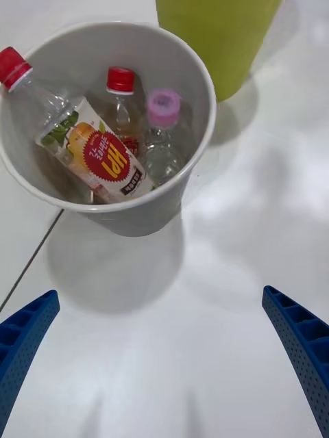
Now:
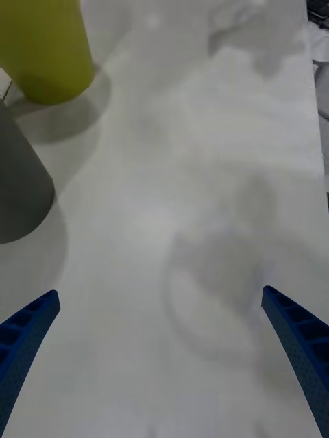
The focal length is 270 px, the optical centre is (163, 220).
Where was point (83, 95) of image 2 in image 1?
[227, 102]
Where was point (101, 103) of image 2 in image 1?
[244, 117]
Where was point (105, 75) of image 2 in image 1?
[255, 86]
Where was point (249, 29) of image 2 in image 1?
out of view
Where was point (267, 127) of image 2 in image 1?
out of view
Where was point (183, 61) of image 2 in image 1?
out of view
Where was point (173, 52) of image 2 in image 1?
out of view
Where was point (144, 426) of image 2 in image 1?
out of view
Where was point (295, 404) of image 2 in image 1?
out of view
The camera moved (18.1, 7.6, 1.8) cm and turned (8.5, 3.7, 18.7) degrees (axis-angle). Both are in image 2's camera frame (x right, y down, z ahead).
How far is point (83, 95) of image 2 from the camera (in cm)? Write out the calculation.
Match in image 1: (227, 102)
Lens distortion: small
With the camera's turn undone = (227, 102) rotated by (-8.5, -3.7, -18.7) degrees = (174, 137)
Disparity in x = 174 − 83 = 91 px
Pixels from centre = 174 − 163 = 11 px
Depth = (focal length × move right − pixels from centre × move ahead) ÷ disparity = (270 × 18.1 − 11 × 1.8) ÷ 91 = (4887 − 19.8) ÷ 91 = 4867.2 ÷ 91 = 53.5 cm
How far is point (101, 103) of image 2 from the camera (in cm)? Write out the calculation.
Match in image 1: (244, 117)
Lens distortion: small
With the camera's turn undone = (244, 117) rotated by (-8.5, -3.7, -18.7) degrees = (194, 145)
Disparity in x = 194 − 101 = 93 px
Pixels from centre = 194 − 163 = 31 px
Depth = (focal length × move right − pixels from centre × move ahead) ÷ disparity = (270 × 18.1 − 31 × 1.8) ÷ 93 = (4887 − 55.8) ÷ 93 = 4831.2 ÷ 93 = 51.9 cm
